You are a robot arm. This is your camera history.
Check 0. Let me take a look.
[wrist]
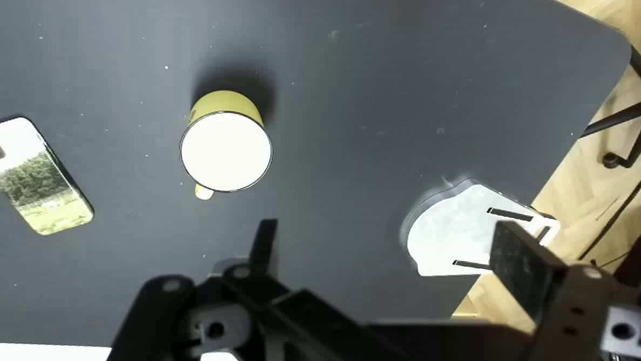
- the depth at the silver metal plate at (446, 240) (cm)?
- 64.9 cm.
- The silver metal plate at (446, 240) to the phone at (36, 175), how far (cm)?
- 58.3 cm.
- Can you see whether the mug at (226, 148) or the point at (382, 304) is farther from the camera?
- The point at (382, 304).
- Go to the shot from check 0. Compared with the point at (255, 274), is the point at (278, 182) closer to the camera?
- No.
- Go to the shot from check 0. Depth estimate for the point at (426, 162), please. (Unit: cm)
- 58.6 cm.
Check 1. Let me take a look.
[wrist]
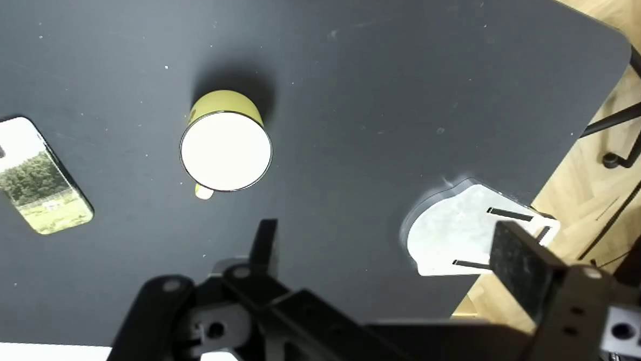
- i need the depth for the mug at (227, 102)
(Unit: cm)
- 42.3 cm.
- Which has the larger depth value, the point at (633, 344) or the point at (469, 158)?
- The point at (469, 158).
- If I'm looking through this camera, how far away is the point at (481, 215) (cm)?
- 63.5 cm.
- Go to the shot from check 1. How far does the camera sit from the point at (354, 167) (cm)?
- 56.4 cm.
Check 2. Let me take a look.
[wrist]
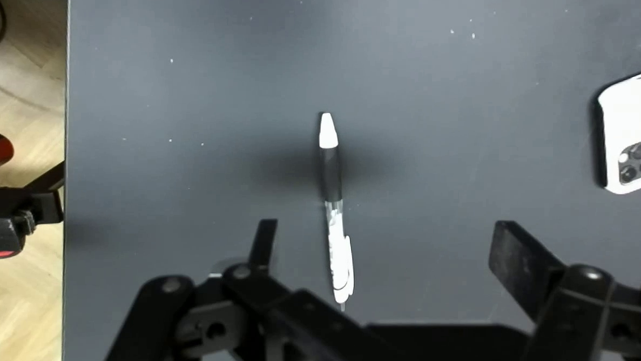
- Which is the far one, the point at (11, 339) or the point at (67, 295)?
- The point at (11, 339).
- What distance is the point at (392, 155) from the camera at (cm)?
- 24.9 cm.
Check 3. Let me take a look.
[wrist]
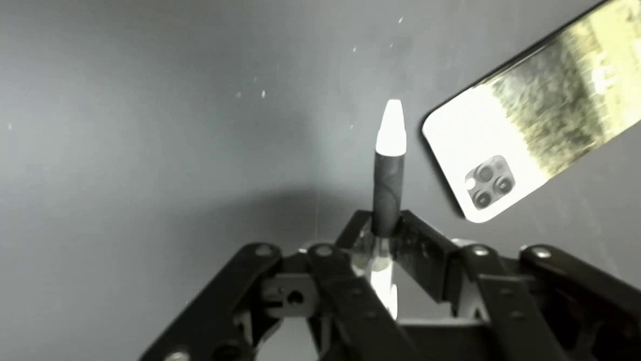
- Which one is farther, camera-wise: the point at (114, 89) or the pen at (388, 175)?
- The point at (114, 89).
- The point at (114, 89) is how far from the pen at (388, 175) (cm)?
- 14.6 cm.
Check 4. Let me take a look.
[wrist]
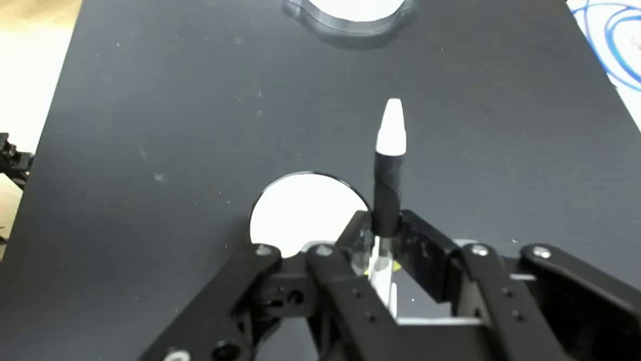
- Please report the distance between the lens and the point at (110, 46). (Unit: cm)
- 46.5 cm.
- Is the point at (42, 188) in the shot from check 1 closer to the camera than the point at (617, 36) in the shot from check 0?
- Yes.
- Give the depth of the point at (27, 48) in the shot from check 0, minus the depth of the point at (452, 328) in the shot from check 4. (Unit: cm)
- 31.0 cm.
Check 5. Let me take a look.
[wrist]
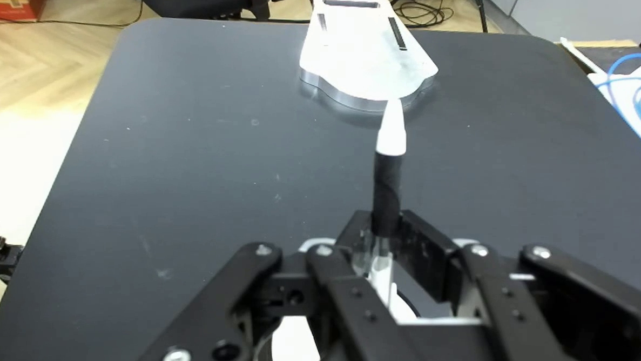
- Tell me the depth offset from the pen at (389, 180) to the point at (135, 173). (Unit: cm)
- 25.3 cm.
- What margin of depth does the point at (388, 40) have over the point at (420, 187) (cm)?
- 15.1 cm.
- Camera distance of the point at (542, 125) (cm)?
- 52.2 cm.
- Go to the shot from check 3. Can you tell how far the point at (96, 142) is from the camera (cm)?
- 20.2 cm.
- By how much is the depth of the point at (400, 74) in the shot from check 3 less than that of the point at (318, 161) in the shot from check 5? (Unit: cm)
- 21.2 cm.
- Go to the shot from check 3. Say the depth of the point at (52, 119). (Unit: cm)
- 19.6 cm.
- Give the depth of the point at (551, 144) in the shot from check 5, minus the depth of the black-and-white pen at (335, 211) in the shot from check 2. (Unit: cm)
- 24.5 cm.
